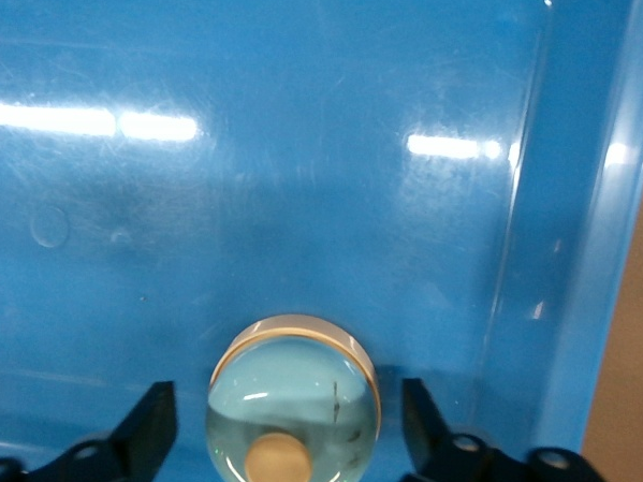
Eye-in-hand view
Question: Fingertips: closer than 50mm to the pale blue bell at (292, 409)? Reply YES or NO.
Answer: YES

